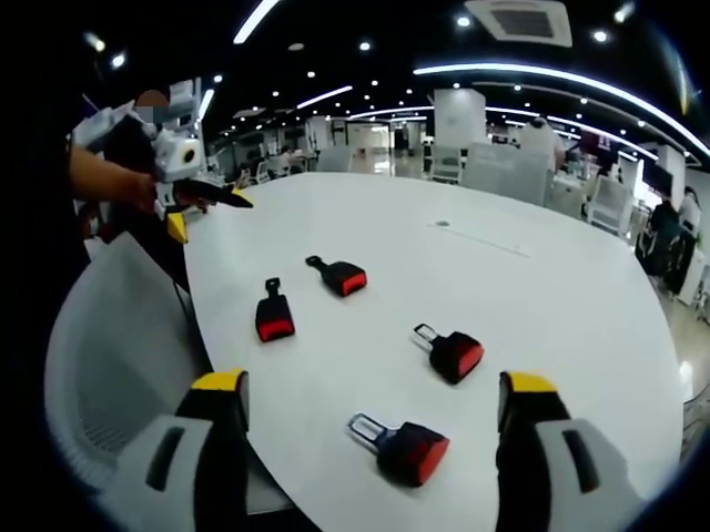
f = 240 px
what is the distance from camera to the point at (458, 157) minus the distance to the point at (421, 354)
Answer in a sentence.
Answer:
In this image, the point at (458, 157) is behind the point at (421, 354) by roughly 2.245 meters.
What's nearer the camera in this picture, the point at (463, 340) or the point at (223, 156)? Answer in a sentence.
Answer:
Of the two, the point at (463, 340) and the point at (223, 156), the one nearest the camera is the point at (463, 340).
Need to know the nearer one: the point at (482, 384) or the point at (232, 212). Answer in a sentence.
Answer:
Of the point at (482, 384) and the point at (232, 212), the camera is closer to the point at (482, 384).
